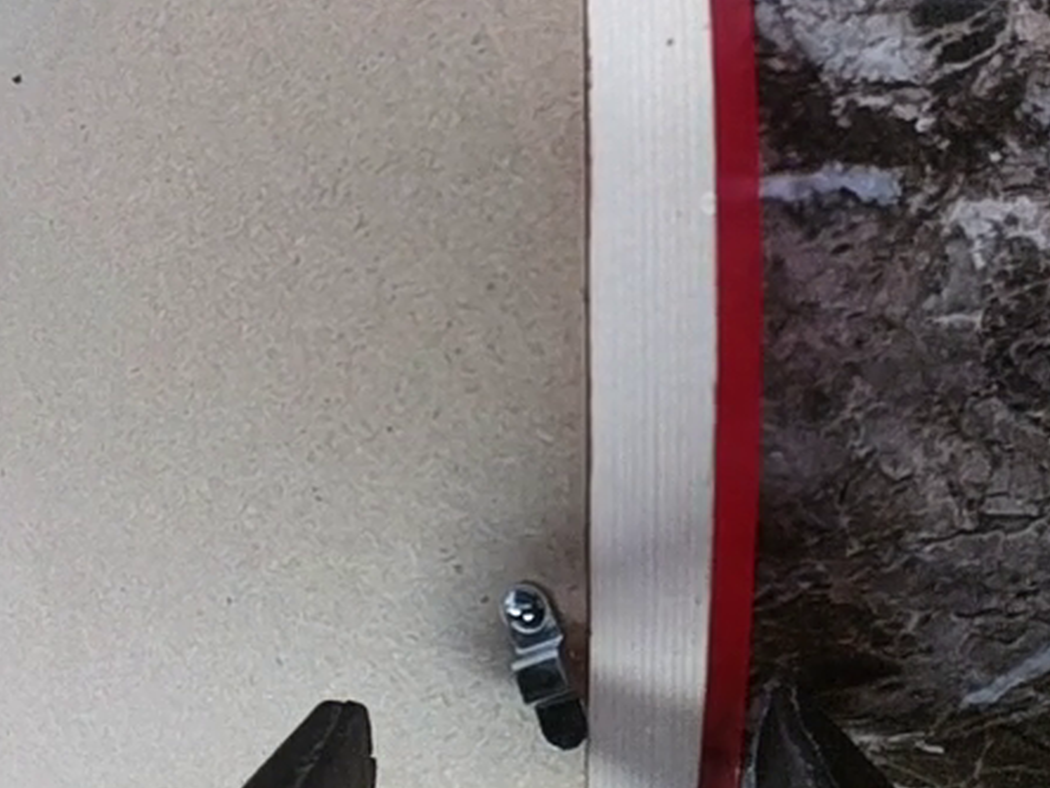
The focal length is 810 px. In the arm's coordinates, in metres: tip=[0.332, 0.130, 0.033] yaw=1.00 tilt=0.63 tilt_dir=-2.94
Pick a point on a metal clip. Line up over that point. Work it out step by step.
Metal clip: at (528, 611)
Going straight down, the gripper lands at: (604, 704)
Offset right in the image: about -0.012 m
Offset up in the image: about 0.013 m
Image right, in the arm's axes = (cos(yaw), sin(yaw)) = (cos(1.00), sin(1.00)) = (0.540, 0.841)
Image up, in the arm's axes = (-sin(yaw), cos(yaw)) = (-0.841, 0.540)
Move = offset right * image right + offset up * image up = -0.012 * (0.540, 0.841) + 0.013 * (-0.841, 0.540) = (-0.017, -0.003) m
New position = tip + move = (0.332, 0.130) + (-0.017, -0.003) = (0.315, 0.127) m
Distance to move = sqrt((-0.017)^2 + (-0.003)^2) = 0.017 m
Already lined up (within 0.02 m)? 0.017 < 0.02, so yes
